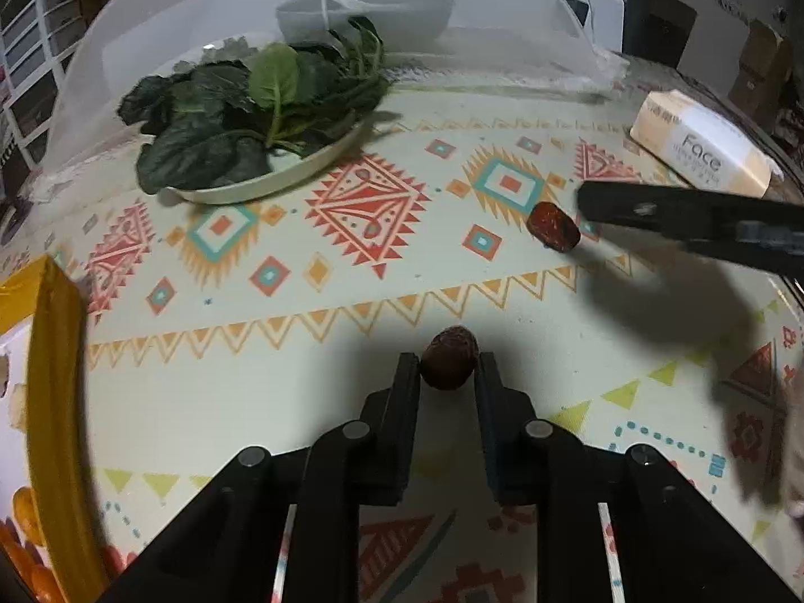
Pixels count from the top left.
Q: If the photo were rotated a quarter turn clockwise, would the tissue box at (698, 143) end up nearer the top or bottom?
A: bottom
Q: If this photo were cut into a left photo and a right photo, which one, right or left, would the tissue box at (698, 143) mostly fit into?
A: right
